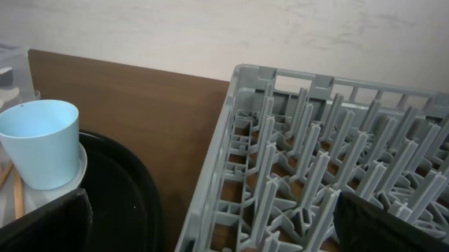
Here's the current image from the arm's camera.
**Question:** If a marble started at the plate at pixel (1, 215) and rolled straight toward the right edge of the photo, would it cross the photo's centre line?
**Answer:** yes

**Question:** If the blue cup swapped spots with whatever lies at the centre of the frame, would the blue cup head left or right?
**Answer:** right

